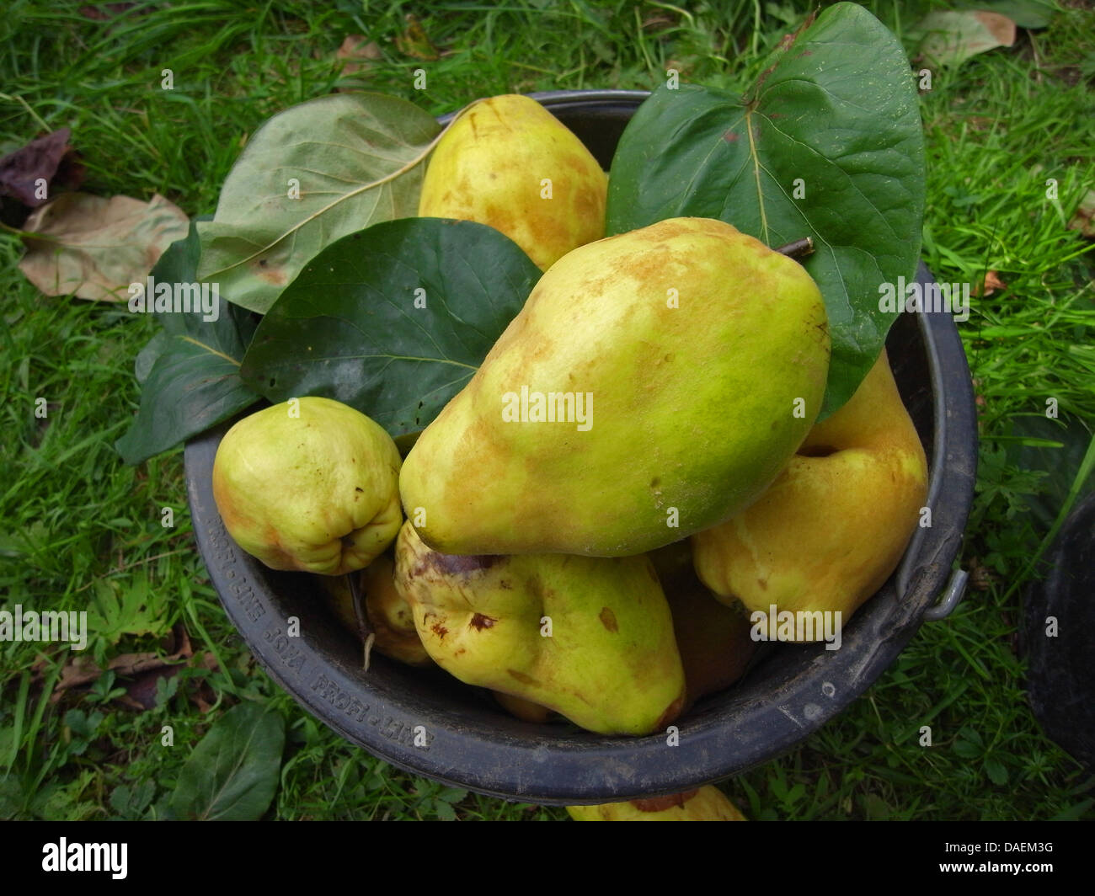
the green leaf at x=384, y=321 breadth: 3.0 inches.
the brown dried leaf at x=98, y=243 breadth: 2.4 inches.
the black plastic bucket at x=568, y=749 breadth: 10.0 inches.
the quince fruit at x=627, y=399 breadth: 3.6 inches.
